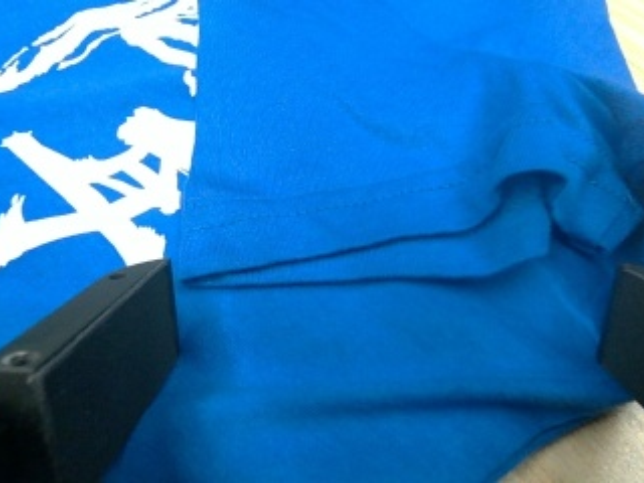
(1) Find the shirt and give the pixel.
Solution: x=371, y=121
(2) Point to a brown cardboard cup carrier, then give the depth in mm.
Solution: There isn't a brown cardboard cup carrier in this view.
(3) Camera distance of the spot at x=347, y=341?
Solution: About 82 mm
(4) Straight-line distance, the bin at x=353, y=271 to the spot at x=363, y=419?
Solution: I'd need a view that shows the bin, and this one doesn't.
